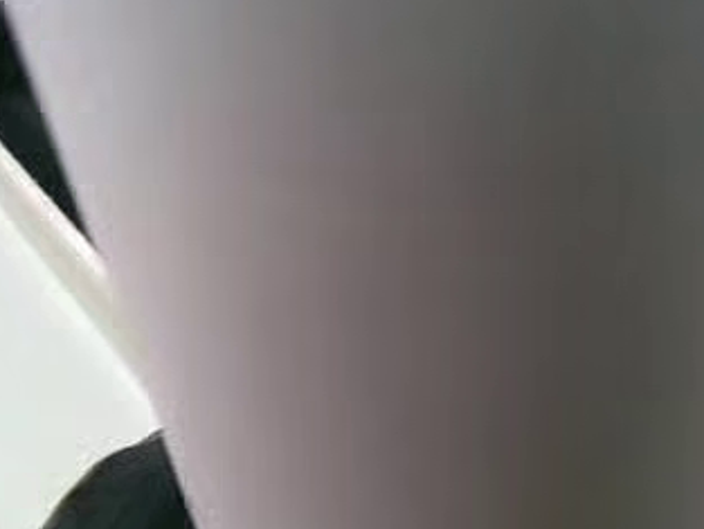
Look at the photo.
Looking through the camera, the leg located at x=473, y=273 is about 44 mm away.
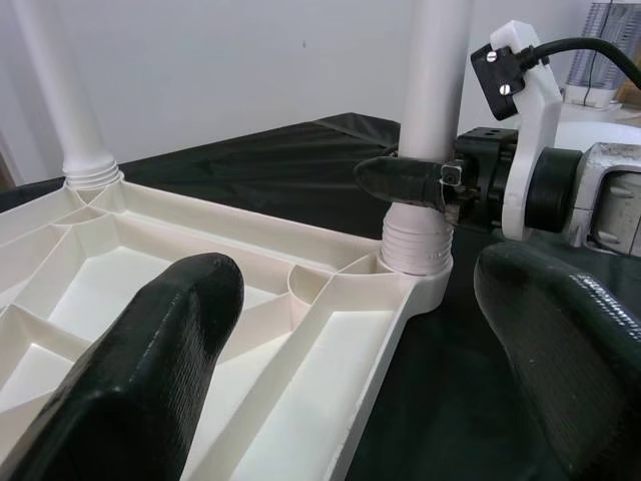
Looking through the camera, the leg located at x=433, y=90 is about 256 mm away.
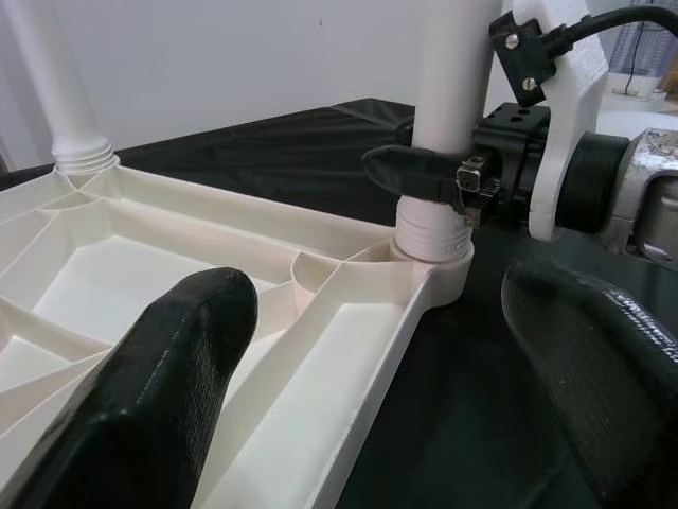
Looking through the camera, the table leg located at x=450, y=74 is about 229 mm away.
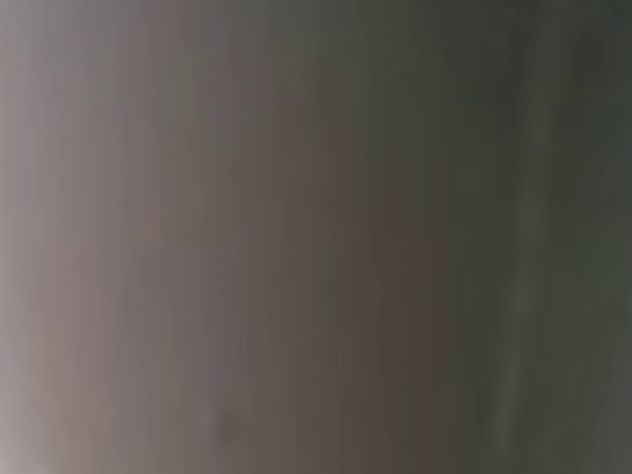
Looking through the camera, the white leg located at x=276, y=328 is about 46 mm away.
